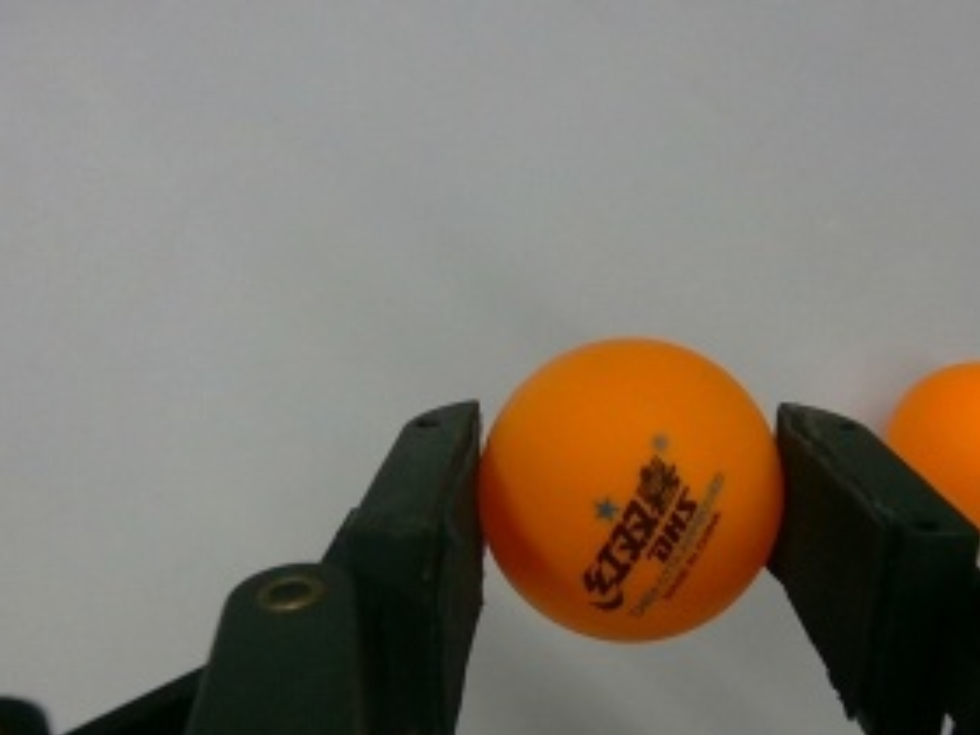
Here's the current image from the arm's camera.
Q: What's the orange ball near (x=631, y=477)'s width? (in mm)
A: 34 millimetres.
